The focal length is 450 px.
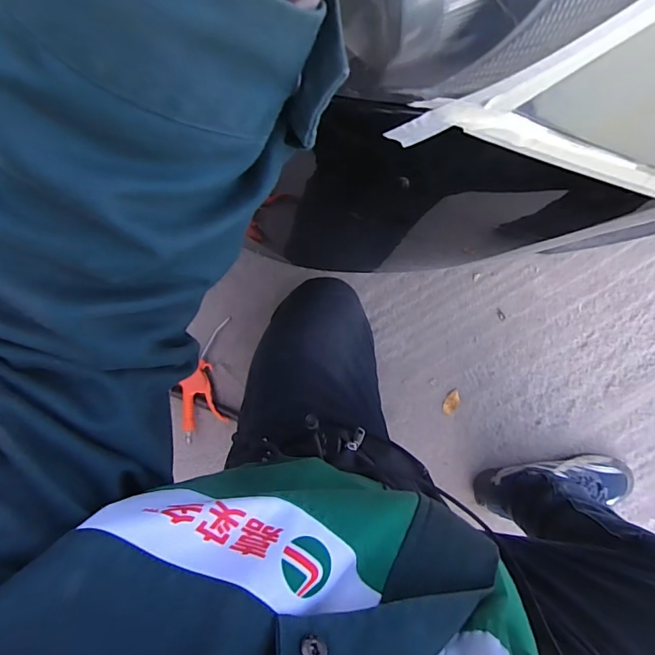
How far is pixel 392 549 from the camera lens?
0.272 metres

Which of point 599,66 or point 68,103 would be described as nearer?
point 68,103

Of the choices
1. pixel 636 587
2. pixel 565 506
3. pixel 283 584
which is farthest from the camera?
pixel 565 506

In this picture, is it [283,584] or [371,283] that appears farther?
[371,283]

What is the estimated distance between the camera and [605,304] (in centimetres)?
85.1

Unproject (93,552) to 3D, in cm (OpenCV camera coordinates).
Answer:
(-9.6, 9.2, 18.5)

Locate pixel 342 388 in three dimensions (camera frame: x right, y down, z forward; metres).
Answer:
(0.022, 0.089, 0.657)

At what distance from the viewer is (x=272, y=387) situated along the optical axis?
642mm

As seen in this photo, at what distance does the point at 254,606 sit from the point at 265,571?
1.7cm

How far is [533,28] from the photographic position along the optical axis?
183 mm

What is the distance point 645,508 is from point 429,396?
0.452m

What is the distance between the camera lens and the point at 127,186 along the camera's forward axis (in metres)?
0.145

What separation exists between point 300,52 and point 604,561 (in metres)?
0.554

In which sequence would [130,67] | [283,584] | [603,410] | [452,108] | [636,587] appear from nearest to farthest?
[130,67] → [283,584] → [452,108] → [636,587] → [603,410]

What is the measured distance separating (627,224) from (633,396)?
1.054 ft

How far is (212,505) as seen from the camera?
22.0 cm

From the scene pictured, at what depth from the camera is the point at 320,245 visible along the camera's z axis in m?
0.686

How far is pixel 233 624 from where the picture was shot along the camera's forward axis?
184 mm

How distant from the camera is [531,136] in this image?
0.249 metres

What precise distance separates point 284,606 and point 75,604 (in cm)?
8.6

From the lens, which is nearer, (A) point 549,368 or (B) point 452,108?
(B) point 452,108

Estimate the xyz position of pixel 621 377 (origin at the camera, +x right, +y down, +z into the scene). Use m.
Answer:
(0.553, 0.095, 0.848)

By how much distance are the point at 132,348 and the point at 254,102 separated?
0.120 meters
